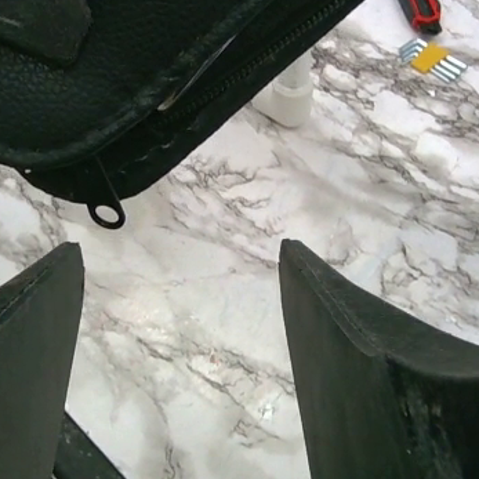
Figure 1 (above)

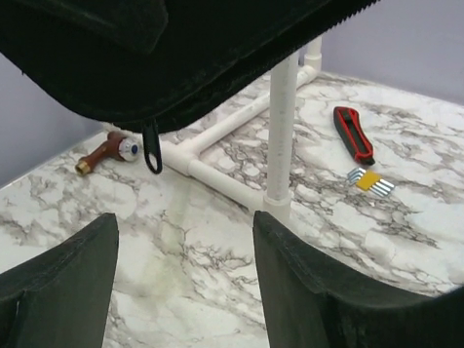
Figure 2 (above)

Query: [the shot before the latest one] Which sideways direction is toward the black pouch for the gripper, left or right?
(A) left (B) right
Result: (A)
